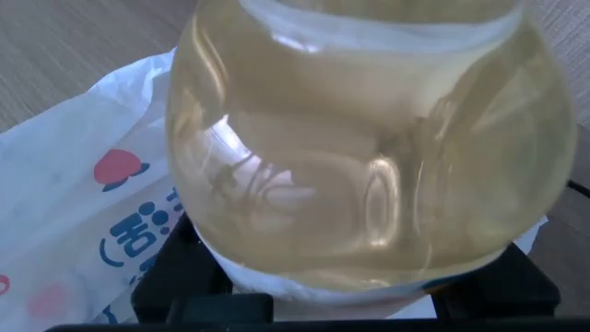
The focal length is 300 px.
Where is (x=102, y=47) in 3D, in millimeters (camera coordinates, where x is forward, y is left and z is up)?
(261, 167, 102)

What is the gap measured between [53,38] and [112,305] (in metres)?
0.242

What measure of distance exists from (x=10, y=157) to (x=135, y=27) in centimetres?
17.8

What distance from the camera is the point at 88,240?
0.546ft

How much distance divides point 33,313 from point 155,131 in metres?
0.111

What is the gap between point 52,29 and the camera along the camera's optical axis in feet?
0.875

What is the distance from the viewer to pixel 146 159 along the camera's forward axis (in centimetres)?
18.4

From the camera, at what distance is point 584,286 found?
186 millimetres

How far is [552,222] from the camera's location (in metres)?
0.212

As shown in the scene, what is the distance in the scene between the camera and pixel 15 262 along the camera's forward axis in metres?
0.150

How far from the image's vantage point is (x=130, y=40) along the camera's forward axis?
26.9 cm

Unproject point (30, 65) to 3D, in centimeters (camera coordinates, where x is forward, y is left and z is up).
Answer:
(24.1, 21.3, 8.1)

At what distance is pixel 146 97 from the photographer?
18.2 centimetres

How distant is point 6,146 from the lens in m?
0.153

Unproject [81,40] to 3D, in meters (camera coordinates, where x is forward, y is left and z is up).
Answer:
(0.263, 0.188, 0.110)
